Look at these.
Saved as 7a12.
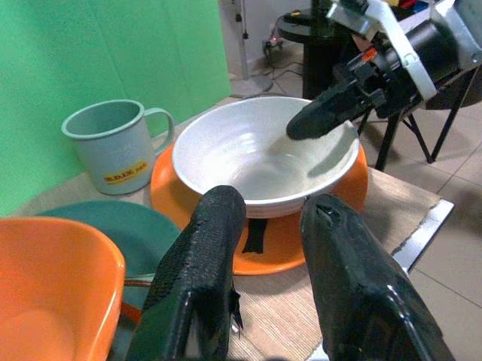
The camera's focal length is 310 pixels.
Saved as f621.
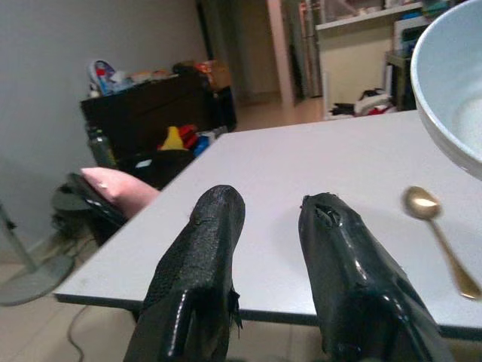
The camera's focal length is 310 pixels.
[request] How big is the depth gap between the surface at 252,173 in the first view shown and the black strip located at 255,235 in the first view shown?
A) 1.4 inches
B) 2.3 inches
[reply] B
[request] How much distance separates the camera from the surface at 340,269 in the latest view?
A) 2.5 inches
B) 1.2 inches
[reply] A
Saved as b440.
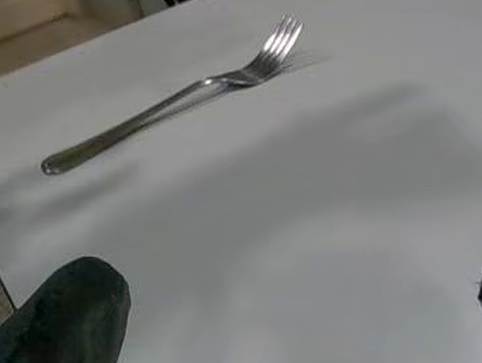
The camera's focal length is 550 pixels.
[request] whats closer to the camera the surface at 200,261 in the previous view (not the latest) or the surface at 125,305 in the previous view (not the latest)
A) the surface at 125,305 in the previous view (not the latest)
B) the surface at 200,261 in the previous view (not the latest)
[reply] B
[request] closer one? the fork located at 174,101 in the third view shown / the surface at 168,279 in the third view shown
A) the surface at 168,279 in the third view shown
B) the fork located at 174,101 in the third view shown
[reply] A
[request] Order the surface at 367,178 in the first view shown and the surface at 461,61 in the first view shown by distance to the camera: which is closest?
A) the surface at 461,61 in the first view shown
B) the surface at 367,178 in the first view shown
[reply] A
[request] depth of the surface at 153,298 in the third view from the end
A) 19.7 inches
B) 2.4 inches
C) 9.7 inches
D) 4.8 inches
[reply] B
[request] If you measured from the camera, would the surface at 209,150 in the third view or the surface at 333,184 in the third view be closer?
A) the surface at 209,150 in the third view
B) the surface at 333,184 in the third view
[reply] B
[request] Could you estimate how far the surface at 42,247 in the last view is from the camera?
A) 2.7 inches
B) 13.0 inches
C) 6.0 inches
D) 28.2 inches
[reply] B
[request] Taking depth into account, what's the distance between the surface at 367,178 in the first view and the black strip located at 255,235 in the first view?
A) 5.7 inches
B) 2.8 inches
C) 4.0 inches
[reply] A
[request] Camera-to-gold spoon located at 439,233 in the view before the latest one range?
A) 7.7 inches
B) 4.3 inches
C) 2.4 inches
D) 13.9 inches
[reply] D
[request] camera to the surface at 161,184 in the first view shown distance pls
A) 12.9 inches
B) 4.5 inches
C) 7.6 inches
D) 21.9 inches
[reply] A
